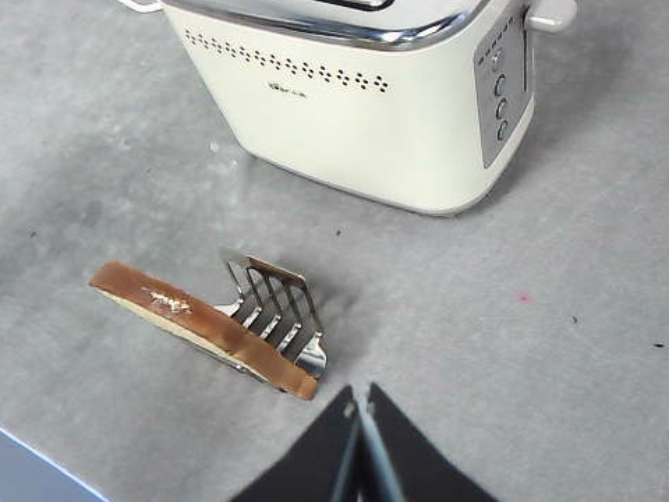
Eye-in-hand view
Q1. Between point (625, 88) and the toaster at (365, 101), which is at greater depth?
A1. Point (625, 88).

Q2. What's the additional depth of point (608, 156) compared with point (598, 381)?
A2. Point (608, 156) sits 9.1 centimetres further back.

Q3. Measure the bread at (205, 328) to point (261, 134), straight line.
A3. Estimated: 22.6 centimetres.

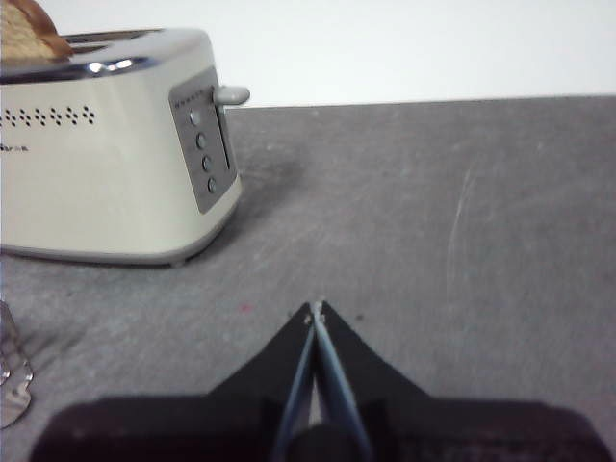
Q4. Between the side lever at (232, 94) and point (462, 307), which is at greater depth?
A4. The side lever at (232, 94).

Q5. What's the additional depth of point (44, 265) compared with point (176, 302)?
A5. Point (44, 265) sits 6.5 centimetres further back.

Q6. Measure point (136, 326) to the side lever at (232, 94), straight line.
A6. Estimated: 20.5 centimetres.

